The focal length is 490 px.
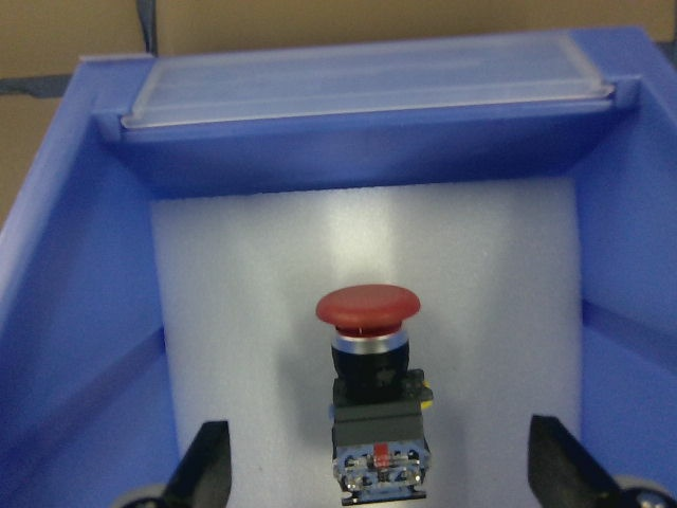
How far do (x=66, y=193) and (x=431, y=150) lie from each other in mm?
121

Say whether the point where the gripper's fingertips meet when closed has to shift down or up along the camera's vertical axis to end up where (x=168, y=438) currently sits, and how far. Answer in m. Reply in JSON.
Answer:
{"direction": "down", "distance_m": 0.020}

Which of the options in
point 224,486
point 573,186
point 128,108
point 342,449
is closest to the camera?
point 224,486

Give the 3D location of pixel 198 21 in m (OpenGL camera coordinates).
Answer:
(-0.062, 0.097, -0.207)

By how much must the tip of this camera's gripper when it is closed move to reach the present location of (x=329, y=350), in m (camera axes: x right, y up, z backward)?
(-0.018, 0.016, -0.056)

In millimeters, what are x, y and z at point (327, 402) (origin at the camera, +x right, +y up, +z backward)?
(-8, -68, -218)

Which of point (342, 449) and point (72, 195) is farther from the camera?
point (342, 449)

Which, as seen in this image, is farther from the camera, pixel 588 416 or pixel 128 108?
pixel 588 416

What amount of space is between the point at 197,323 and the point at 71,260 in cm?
7.6

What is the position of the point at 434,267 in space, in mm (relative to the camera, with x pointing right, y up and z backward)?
(38, -7, -210)

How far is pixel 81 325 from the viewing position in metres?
0.15

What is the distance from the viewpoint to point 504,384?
216mm

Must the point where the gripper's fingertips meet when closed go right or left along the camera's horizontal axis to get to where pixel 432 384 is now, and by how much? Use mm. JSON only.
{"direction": "right", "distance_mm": 28}

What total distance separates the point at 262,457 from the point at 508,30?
0.712ft

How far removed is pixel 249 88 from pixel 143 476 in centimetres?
14.8

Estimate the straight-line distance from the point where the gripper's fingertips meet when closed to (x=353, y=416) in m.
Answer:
0.03

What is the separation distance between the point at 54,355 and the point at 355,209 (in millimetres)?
121

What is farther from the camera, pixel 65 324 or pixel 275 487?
pixel 275 487

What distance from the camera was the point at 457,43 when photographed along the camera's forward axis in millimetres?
180

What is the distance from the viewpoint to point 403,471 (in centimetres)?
18.7

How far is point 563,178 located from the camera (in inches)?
8.06

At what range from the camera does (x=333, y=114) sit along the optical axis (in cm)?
16.0

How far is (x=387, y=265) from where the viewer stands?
0.689ft

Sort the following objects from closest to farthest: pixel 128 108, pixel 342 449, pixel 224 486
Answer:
1. pixel 224 486
2. pixel 128 108
3. pixel 342 449

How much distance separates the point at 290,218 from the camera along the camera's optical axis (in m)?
0.21

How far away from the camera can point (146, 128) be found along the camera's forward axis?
0.16 meters

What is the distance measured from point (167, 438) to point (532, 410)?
15.9 cm
